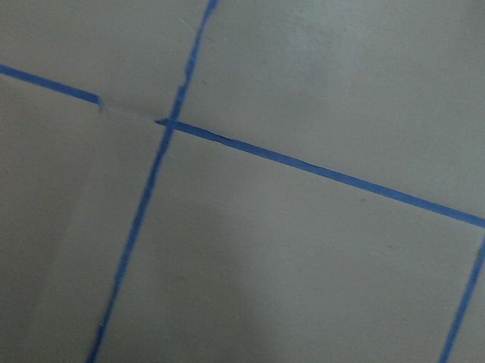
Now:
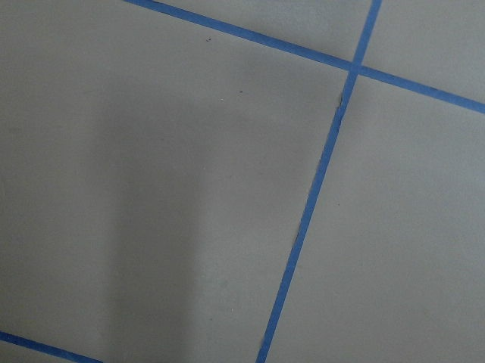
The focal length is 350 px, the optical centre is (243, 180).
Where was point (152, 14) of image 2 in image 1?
[312, 176]
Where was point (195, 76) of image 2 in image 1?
[348, 232]
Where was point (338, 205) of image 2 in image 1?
[474, 347]
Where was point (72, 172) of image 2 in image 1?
[234, 316]
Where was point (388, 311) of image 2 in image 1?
out of view
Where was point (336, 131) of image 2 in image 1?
[475, 281]
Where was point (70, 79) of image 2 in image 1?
[235, 233]
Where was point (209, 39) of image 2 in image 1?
[362, 199]
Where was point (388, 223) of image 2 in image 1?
out of view
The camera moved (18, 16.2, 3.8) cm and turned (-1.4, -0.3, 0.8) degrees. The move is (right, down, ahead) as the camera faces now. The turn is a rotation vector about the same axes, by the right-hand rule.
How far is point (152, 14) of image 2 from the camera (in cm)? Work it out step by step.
In image 1: (312, 176)
Lens distortion: small
With the camera's turn undone = (312, 176) rotated by (1.4, 0.3, -0.8) degrees = (314, 166)
Shift in x = 314 - 152 = 162 px
Pixels from centre = 314 - 243 = 71 px
Depth = (focal length × move right - pixels from centre × move ahead) / shift = (350 × 18 - 71 × 3.8) / 162 = (6300 - 269.8) / 162 = 6030.2 / 162 = 37.2 cm
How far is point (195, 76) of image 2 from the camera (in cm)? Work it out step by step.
In image 1: (348, 232)
Lens distortion: small
With the camera's turn undone = (348, 232) rotated by (1.4, 0.3, -0.8) degrees = (350, 222)
Shift in x = 350 - 195 = 155 px
Pixels from centre = 350 - 243 = 107 px
Depth = (focal length × move right - pixels from centre × move ahead) / shift = (350 × 18 - 107 × 3.8) / 155 = (6300 - 406.6) / 155 = 5893.4 / 155 = 38.0 cm
